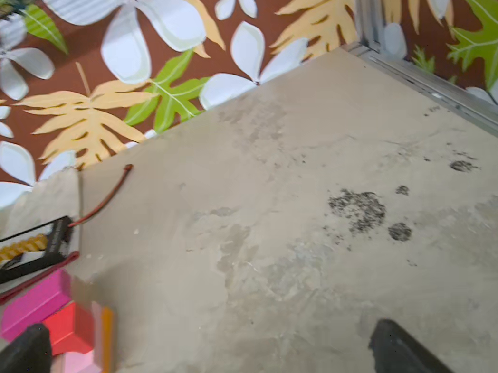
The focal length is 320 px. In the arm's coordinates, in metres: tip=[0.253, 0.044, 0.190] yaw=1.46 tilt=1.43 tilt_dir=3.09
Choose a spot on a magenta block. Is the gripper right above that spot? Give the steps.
Magenta block: at (45, 297)
Where the gripper would land: below the picture
Gap right in the picture ≈ -0.187 m
Gap up in the picture ≈ 0.113 m
Picture right, in the arm's axes = (cos(yaw), sin(yaw)) = (cos(1.46), sin(1.46)) = (0.111, 0.994)
Picture up, in the arm's axes = (-sin(yaw), cos(yaw)) = (-0.994, 0.111)
Move = gap right * picture right + gap up * picture up = -0.187 * (0.111, 0.994) + 0.113 * (-0.994, 0.111) = (-0.133, -0.173) m
Target = tip + move = (0.253, 0.044) + (-0.133, -0.173) = (0.120, -0.129) m
Distance to move = sqrt((-0.133)^2 + (-0.173)^2) = 0.218 m
Lined up (within 0.02 m)? 0.218 >= 0.02, so no
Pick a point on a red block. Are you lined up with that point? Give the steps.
Red block: at (71, 322)
Where the gripper would land: below the picture
Gap right in the picture ≈ -0.166 m
Gap up in the picture ≈ 0.095 m
Picture right, in the arm's axes = (cos(yaw), sin(yaw)) = (cos(1.46), sin(1.46)) = (0.111, 0.994)
Picture up, in the arm's axes = (-sin(yaw), cos(yaw)) = (-0.994, 0.111)
Move = gap right * picture right + gap up * picture up = -0.166 * (0.111, 0.994) + 0.095 * (-0.994, 0.111) = (-0.113, -0.154) m
Target = tip + move = (0.253, 0.044) + (-0.113, -0.154) = (0.140, -0.110) m
Distance to move = sqrt((-0.113)^2 + (-0.154)^2) = 0.191 m
Lined up (within 0.02 m)? 0.191 >= 0.02, so no
